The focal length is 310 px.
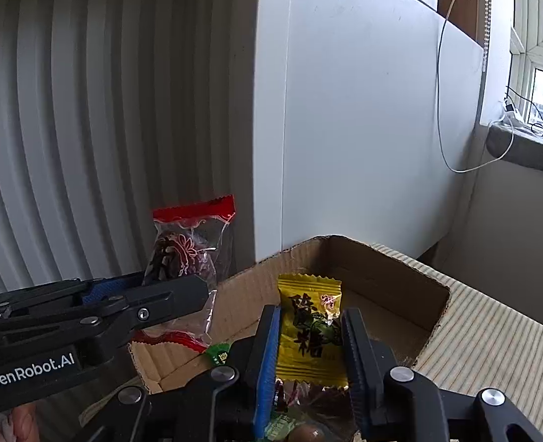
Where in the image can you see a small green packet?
[219,354]

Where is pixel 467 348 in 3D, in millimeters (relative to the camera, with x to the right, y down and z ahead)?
(204, 134, 254)

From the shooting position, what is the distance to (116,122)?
11.62 inches

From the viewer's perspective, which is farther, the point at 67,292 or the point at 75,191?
the point at 75,191

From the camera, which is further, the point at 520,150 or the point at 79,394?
the point at 520,150

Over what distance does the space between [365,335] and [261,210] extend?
20.5cm

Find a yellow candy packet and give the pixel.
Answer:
(312,329)

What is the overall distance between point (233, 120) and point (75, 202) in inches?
8.10

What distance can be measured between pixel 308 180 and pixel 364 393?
26.8 cm

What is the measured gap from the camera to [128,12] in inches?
9.63

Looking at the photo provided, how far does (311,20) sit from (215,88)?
112mm

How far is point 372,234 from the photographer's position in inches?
18.08

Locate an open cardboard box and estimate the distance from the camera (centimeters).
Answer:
[410, 297], 28.9 centimeters

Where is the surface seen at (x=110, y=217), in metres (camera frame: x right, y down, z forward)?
(-0.194, -0.007, 0.332)

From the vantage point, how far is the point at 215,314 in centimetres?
26.8

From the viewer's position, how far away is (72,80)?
0.809 ft

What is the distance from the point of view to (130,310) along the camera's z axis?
0.342 ft

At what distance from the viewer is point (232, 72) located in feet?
0.804

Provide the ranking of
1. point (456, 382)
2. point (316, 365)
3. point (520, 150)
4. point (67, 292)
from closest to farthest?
point (316, 365) < point (67, 292) < point (456, 382) < point (520, 150)

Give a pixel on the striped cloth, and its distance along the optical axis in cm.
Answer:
(529, 351), 22.9 cm

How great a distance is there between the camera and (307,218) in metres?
0.342

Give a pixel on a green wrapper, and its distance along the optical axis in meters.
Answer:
[278,426], 0.188 meters
